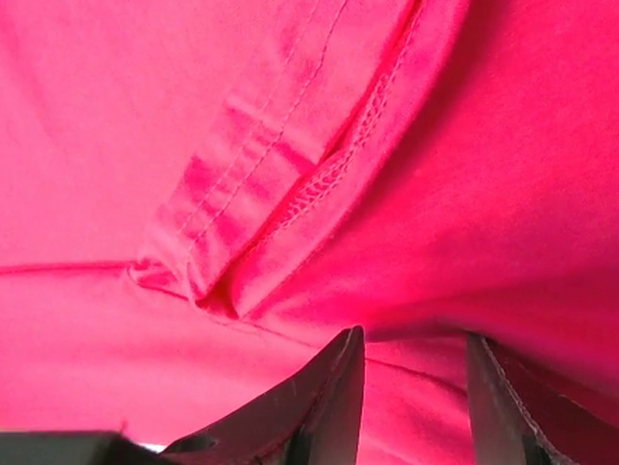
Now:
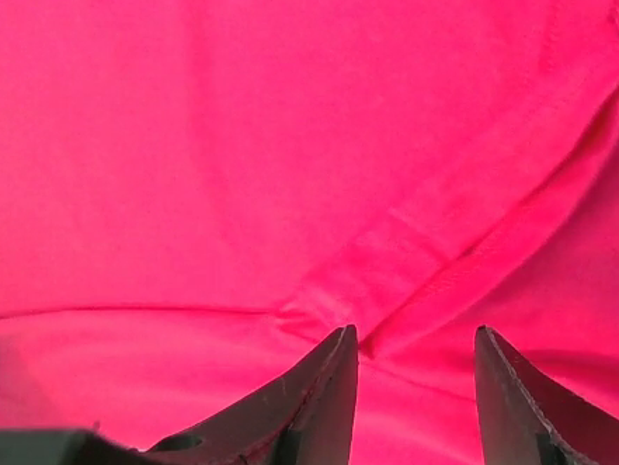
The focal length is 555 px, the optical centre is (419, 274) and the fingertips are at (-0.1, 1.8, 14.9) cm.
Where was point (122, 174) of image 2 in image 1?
out of view
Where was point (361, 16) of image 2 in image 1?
out of view
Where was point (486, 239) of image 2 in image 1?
[355, 122]
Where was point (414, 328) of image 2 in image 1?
[274, 267]
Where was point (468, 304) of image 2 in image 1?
[331, 224]
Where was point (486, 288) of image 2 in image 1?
[351, 197]
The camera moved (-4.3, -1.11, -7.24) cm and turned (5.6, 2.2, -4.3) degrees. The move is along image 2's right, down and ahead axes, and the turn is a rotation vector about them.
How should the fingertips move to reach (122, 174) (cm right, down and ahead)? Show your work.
Match in image 1: out of view, so can't triangulate
Depth by eye ≈ 28.8 cm
Right of the camera ≈ -15.6 cm
Down from the camera ≈ -5.2 cm
Offset = (right, down, depth) - fingertips = (-15.6, -5.2, 28.8) - (-0.1, 1.8, 14.9) = (-15.5, -7.0, 13.9) cm
Between the fingers? no
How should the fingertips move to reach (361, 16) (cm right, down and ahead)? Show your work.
Match in image 1: out of view, so can't triangulate
Depth by eye ≈ 20.2 cm
Right of the camera = (x - centre x) × depth / focal length = (361 - 419) × 20.2 / 555 = -2.1 cm
Down from the camera = (y - centre y) × depth / focal length = (16 - 274) × 20.2 / 555 = -9.4 cm
Offset = (right, down, depth) - fingertips = (-2.1, -9.4, 20.2) - (-0.1, 1.8, 14.9) = (-2.0, -11.2, 5.3) cm
Between the fingers? no
